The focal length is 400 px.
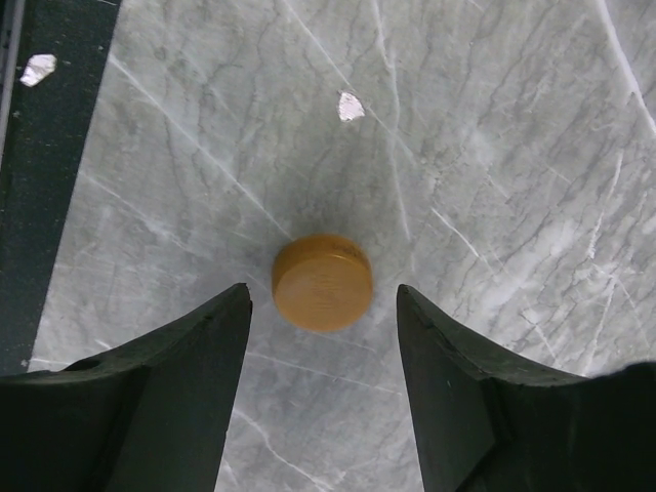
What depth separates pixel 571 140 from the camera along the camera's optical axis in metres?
0.143

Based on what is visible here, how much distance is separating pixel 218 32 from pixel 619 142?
0.469ft

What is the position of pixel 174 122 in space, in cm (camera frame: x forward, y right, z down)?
(13.2, -5.3, -4.0)

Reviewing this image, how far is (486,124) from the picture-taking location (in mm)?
139

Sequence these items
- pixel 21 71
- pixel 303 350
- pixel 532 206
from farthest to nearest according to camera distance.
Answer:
1. pixel 303 350
2. pixel 532 206
3. pixel 21 71

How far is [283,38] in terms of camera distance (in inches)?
4.79

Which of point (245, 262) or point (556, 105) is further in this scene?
point (245, 262)

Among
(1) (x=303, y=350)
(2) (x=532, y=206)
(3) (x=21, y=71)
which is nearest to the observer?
(3) (x=21, y=71)

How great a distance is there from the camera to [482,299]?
0.583 feet

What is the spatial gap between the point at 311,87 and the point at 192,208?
6.1 cm

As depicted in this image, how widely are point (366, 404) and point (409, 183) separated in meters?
0.121

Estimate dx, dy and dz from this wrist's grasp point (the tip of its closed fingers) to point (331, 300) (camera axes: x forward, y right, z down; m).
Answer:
(0.008, 0.004, 0.004)

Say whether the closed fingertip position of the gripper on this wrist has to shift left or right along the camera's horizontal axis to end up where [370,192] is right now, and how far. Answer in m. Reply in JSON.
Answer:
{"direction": "right", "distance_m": 0.018}

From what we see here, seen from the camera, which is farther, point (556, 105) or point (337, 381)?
point (337, 381)

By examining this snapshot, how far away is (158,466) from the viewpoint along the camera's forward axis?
76mm

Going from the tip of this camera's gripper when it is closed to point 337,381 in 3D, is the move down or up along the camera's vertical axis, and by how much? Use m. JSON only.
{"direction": "down", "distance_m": 0.049}

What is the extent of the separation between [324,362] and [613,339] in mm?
142

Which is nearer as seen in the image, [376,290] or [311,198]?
[311,198]

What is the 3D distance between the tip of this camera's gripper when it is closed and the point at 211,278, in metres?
0.047

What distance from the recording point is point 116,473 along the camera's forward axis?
6.5 centimetres

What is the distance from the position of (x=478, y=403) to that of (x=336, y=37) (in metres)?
0.109

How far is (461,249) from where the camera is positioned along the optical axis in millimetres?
163

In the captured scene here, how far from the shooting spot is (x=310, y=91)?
0.130 meters

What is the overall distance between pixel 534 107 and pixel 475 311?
0.089 m

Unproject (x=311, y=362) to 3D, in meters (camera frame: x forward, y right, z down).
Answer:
(0.190, -0.012, 0.056)

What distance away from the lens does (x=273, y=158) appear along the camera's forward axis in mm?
140

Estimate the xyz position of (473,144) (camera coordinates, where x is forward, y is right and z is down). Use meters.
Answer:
(0.142, 0.048, -0.035)
